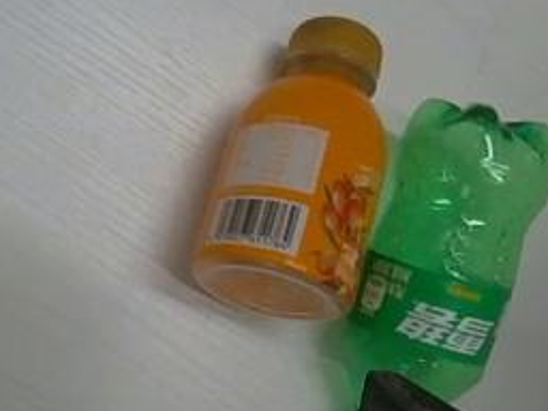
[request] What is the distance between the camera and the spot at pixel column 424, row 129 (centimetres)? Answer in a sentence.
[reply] The distance between the lens and the spot at pixel column 424, row 129 is 35.2 cm.
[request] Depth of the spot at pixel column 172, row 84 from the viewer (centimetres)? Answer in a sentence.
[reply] The range from the camera to the spot at pixel column 172, row 84 is 36.6 cm.
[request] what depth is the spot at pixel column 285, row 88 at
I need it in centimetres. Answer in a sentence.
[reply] The spot at pixel column 285, row 88 lies at roughly 33.5 cm from the camera.
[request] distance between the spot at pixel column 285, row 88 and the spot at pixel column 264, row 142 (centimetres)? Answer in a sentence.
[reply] Taking depth into account, the spot at pixel column 285, row 88 and the spot at pixel column 264, row 142 are 2.8 cm apart.
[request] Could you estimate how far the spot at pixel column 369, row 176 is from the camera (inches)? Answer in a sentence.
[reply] Relative to the camera, the spot at pixel column 369, row 176 sits at a depth of 12.8 in.
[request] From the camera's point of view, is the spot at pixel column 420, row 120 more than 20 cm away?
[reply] yep
